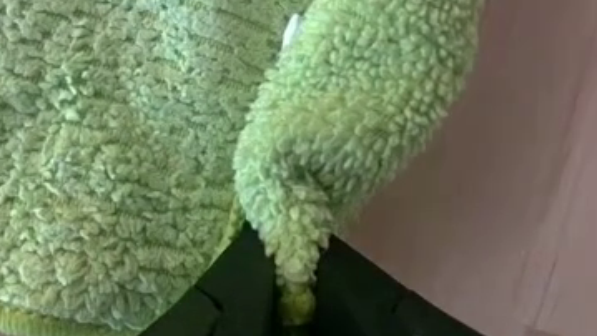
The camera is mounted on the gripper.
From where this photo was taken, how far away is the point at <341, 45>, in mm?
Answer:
Depth: 101 millimetres.
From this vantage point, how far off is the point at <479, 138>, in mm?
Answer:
Approximately 121 millimetres.
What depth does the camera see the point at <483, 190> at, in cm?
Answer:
Around 12.2 centimetres.
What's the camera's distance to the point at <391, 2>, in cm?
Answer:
Depth: 10.3 centimetres.
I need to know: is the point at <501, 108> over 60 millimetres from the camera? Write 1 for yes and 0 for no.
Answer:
1
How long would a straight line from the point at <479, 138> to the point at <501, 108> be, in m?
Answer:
It comes to 0.008 metres.
